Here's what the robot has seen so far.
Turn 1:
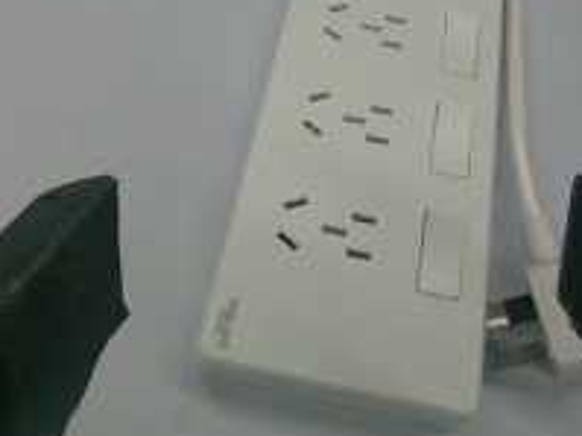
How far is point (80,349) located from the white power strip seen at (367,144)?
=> The actual distance between point (80,349) and the white power strip seen at (367,144) is close to 6.1 in.
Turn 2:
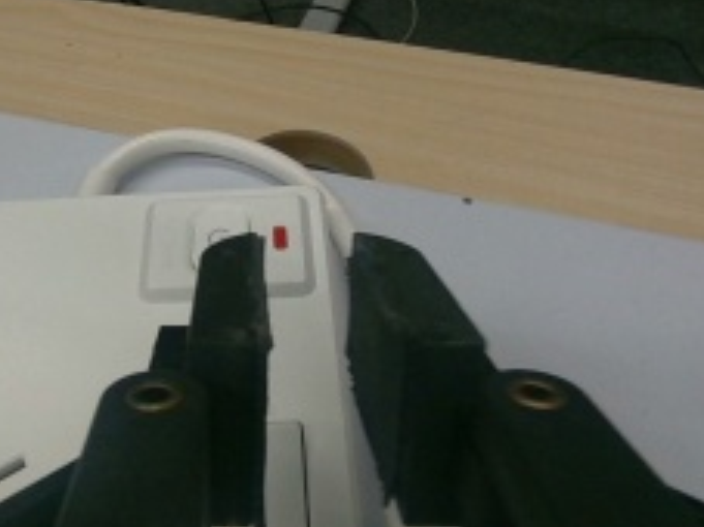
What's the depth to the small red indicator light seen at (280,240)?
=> Along the camera's viewing axis, the small red indicator light seen at (280,240) is 6.0 in out.
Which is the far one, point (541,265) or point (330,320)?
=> Depth comparison of point (541,265) and point (330,320): the farther is point (541,265).
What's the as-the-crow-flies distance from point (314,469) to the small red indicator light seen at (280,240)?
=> The distance separating point (314,469) and the small red indicator light seen at (280,240) is roughly 2.1 in.
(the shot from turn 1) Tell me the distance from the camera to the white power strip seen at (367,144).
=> The white power strip seen at (367,144) appears at a camera distance of 8.8 in.
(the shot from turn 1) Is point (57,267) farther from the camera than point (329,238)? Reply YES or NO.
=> NO
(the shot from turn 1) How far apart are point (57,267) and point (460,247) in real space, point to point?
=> The 3D distance between point (57,267) and point (460,247) comes to 6.2 in.
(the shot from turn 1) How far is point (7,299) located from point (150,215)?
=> The estimated distance from point (150,215) to point (7,299) is 6.7 in.
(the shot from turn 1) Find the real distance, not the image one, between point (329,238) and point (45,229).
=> The straight-line distance between point (329,238) and point (45,229) is 5.3 in.
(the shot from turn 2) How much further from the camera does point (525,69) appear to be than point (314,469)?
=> Seen from the camera, point (525,69) lies further off than point (314,469) by about 5.8 in.
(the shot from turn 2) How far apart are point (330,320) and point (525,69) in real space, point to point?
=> The vector from point (330,320) to point (525,69) has a length of 6.7 in.
